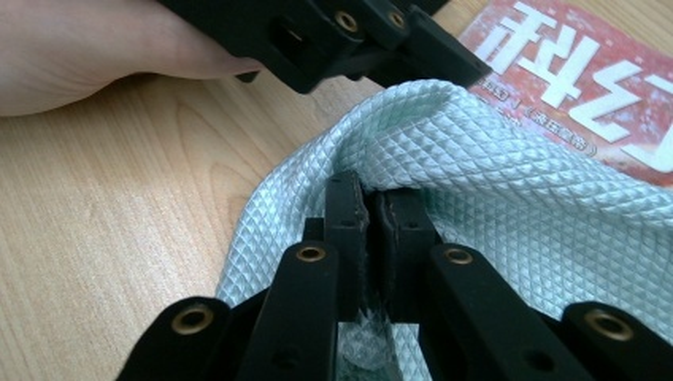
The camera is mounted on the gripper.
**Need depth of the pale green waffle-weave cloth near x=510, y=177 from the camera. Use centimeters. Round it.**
9

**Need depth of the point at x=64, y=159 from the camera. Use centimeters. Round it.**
13

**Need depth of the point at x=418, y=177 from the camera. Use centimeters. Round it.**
9

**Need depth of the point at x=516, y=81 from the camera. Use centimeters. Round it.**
15

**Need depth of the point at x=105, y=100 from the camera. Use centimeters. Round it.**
14

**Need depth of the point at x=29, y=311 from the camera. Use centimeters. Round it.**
11

